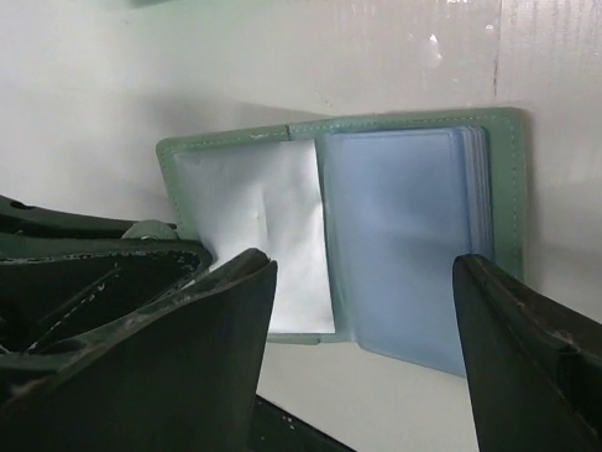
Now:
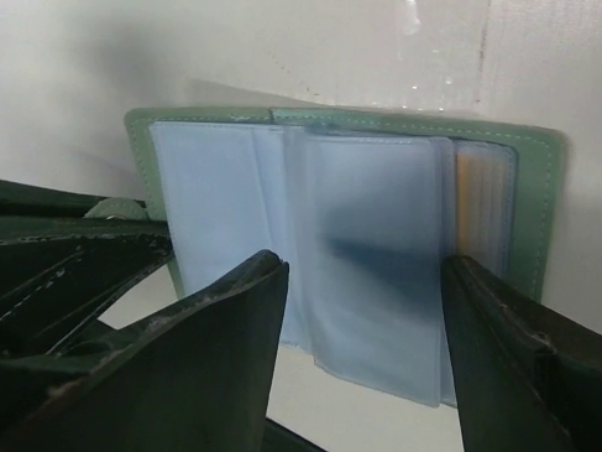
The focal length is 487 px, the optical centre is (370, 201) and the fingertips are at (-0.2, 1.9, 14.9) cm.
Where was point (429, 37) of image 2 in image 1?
[450, 69]
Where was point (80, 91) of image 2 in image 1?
[142, 131]
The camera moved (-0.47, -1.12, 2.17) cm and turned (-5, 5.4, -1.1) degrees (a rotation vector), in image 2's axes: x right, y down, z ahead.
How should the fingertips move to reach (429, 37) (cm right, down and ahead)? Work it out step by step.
Match in image 1: (450, 69)
Lens distortion: small
Corrected for the turn = (450, 69) rotated by (5, -5.4, 1.1) degrees = (408, 25)
Disparity in x = 408 - 429 = -21 px
Pixels from centre = 408 - 370 = 38 px
Depth = (focal length * move right - pixels from centre * move ahead) / disparity = (487 * (-0.47) - 38 * 2.17) / (-21) = (-228.89 - 82.46) / (-21) = -311.35 / (-21) = 14.8 cm
Right of the camera = (x - centre x) * depth / focal length = (429 - 370) * 14.8 / 487 = 1.8 cm
Down from the camera = (y - centre y) * depth / focal length = (37 - 201) * 14.8 / 487 = -5.0 cm
Offset = (right, down, depth) - fingertips = (1.8, -5.0, 14.8) - (-0.2, 1.9, 14.9) = (2.0, -6.9, -0.1) cm
Between the fingers? no
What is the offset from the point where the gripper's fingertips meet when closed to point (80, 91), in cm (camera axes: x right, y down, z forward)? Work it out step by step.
Match in image 1: (142, 131)
Lens distortion: too large to triangulate
Depth by eye: about 24.0 cm
Right of the camera = (x - centre x) * depth / focal length = (80 - 370) * 24.0 / 487 = -14.3 cm
Down from the camera = (y - centre y) * depth / focal length = (91 - 201) * 24.0 / 487 = -5.4 cm
Offset = (right, down, depth) - fingertips = (-14.3, -5.4, 24.0) - (-0.2, 1.9, 14.9) = (-14.1, -7.3, 9.1) cm
Between the fingers? no
